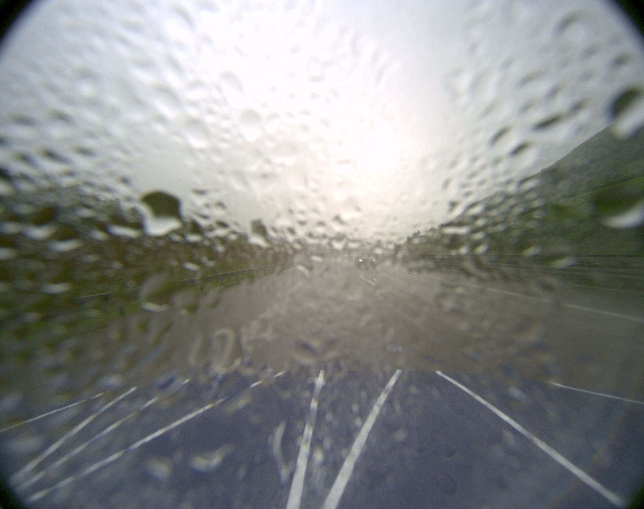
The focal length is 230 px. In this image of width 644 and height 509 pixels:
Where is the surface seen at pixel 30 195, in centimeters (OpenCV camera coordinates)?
(-1438, -301, 1112)

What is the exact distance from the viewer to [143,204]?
763 inches

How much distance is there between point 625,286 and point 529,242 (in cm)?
4092

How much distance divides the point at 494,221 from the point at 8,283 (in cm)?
7004

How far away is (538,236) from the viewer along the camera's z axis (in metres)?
37.6

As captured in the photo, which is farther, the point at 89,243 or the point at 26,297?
the point at 89,243

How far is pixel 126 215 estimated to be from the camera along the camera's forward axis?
17.0m

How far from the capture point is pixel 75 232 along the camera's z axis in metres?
12.5

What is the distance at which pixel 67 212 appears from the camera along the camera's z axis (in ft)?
39.0

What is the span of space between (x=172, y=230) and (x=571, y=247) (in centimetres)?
4933

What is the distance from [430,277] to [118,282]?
1688 centimetres

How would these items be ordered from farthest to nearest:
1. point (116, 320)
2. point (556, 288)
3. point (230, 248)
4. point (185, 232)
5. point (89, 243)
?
1. point (230, 248)
2. point (185, 232)
3. point (89, 243)
4. point (556, 288)
5. point (116, 320)

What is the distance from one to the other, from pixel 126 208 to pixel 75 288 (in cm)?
1155

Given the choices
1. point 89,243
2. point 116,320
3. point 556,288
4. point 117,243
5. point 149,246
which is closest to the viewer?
point 116,320

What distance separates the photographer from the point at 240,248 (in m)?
34.4

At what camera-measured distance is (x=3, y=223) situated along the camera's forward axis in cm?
982

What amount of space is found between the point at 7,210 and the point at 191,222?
42.6 ft

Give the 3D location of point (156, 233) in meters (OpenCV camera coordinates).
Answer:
(-13.63, -1.97, 18.48)

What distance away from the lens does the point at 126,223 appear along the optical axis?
16.9 m

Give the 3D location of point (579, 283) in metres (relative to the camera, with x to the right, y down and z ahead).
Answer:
(10.61, 1.11, 9.38)

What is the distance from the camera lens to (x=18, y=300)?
7025mm

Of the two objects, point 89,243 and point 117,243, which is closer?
point 89,243
